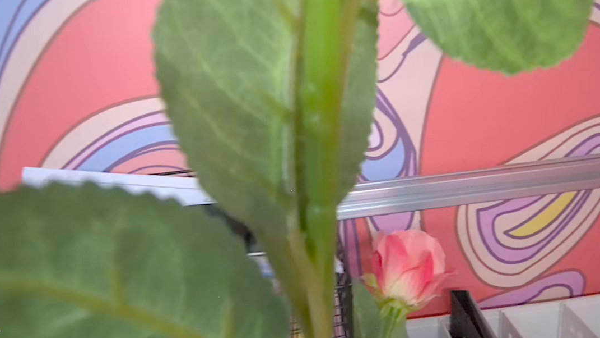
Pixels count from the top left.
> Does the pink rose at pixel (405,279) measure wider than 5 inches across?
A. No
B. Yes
A
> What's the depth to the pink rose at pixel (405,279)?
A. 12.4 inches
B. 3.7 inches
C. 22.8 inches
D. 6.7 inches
A
